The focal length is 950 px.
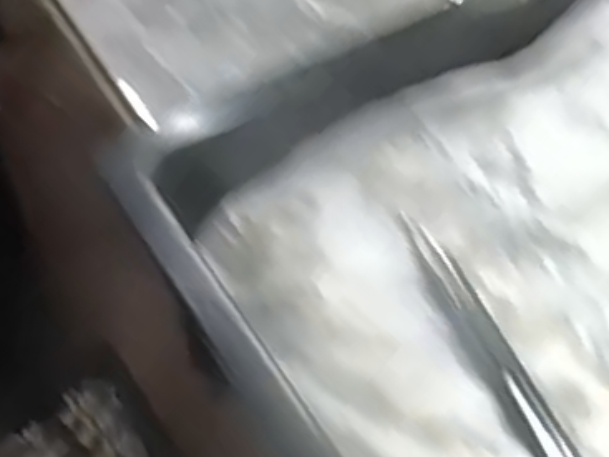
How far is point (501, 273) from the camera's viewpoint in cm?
42.9

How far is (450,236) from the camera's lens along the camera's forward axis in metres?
0.44

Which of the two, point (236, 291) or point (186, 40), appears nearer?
point (236, 291)

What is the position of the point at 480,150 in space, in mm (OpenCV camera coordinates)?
(80, -36, 448)

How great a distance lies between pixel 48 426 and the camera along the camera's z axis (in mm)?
1021

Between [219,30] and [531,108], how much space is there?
207 mm

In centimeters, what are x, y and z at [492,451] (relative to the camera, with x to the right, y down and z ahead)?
(7.3, 8.8, 38.1)

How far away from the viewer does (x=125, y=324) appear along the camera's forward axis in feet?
3.41

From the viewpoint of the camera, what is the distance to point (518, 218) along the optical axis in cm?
43.6

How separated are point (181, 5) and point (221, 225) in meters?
0.20

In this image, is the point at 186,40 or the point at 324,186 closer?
the point at 324,186

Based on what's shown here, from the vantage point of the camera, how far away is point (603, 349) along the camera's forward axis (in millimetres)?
409

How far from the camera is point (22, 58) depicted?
1.52m

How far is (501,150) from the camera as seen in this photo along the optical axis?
44.7 centimetres

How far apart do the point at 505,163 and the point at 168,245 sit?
169mm

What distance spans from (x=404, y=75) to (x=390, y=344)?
0.13m

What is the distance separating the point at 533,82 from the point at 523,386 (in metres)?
0.15

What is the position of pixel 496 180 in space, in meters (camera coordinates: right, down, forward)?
(0.086, -0.022, 0.442)

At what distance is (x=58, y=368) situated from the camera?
1.03 metres
